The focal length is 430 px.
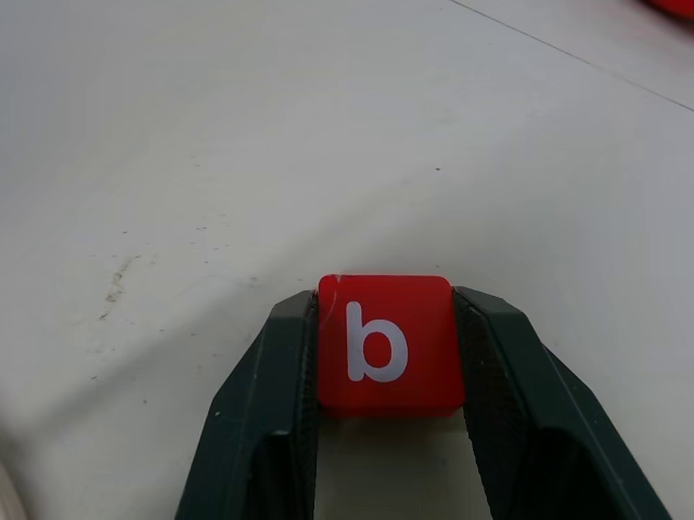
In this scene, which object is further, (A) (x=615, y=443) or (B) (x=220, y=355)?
(B) (x=220, y=355)

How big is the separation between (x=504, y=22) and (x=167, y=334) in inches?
6.94

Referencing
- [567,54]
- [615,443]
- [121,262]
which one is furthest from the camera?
[567,54]

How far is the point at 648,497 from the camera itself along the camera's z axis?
53 mm

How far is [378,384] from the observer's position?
3.31 inches

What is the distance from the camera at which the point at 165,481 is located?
78mm

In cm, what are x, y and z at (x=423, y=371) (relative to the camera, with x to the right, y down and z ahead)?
(1.7, 2.2, 8.6)

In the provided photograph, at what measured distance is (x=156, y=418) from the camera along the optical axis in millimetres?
84

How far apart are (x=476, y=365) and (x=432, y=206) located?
0.053 metres

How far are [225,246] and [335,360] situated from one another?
0.043 metres

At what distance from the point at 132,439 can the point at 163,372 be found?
14 millimetres

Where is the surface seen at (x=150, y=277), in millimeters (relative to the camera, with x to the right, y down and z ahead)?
(-46, 4, 102)

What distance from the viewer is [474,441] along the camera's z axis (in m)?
0.078

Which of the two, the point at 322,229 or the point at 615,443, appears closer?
the point at 615,443

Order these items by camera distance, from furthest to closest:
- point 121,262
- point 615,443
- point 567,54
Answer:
point 567,54 → point 121,262 → point 615,443

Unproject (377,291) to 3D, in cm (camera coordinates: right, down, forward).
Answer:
(0.8, 0.7, 9.4)

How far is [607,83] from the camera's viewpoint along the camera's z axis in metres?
0.157

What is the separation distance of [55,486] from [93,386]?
0.061ft

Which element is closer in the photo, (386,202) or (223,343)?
(223,343)

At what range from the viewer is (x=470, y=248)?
0.366 feet

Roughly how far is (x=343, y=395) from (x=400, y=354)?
0.014 meters

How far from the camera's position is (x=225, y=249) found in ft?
0.352

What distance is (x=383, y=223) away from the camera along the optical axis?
114mm
